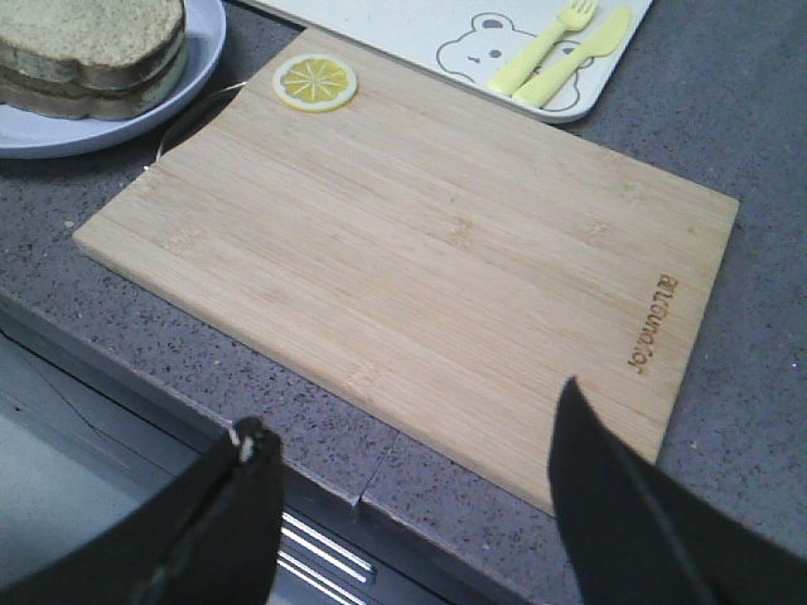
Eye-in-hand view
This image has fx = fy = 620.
(1) To put the pale yellow fork seen at (513,78) where the bread seen at (102,44) is, should it go right or left in the photo?
Solution: left
(2) Will the fingertips stop short of the bread seen at (102,44) if the gripper is pushed forward 29 in? Write 1 for yes and 0 for no.
Solution: 0
